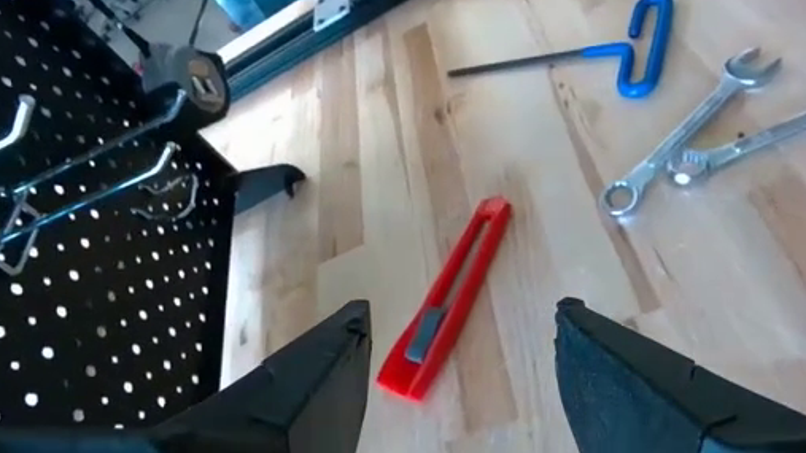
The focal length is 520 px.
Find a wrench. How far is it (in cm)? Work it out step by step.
Location: (744, 77)
Edges: (603, 209), (752, 66)
Apparent size = sqrt((752 - 603)**2 + (209 - 66)**2) = 207 px
True size ~ 12.7 cm
Depth = focal length * true size / apparent size = 520 * 12.7 / 207 = 31.9 cm
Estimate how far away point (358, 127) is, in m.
0.490
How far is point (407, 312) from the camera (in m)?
0.340
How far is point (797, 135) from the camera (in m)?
0.278
